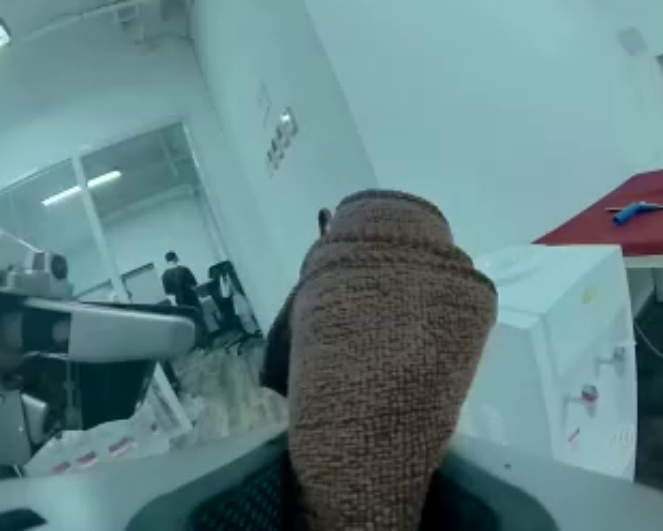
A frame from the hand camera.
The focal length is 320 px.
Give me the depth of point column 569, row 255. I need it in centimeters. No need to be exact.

45 cm, roughly.

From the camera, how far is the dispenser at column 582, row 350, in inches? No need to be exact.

About 15 in from the camera.

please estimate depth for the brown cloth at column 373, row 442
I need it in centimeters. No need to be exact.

The brown cloth at column 373, row 442 sits about 6 cm away.

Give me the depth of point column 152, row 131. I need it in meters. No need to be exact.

Estimated at 2.36 m.

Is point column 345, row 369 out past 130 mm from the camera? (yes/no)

No

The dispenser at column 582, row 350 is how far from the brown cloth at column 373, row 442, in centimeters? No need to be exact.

It's about 49 cm.

